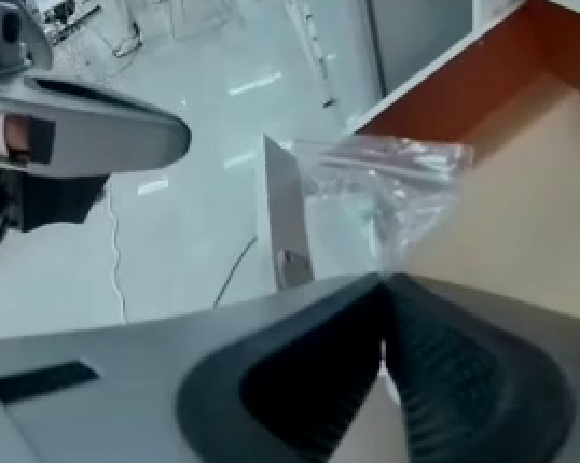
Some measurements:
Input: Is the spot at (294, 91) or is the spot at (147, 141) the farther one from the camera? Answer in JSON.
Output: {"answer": "spot at (294, 91)"}
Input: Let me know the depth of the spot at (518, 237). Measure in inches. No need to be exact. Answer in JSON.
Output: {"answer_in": 10}
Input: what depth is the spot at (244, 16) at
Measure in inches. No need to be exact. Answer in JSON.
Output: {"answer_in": 91}
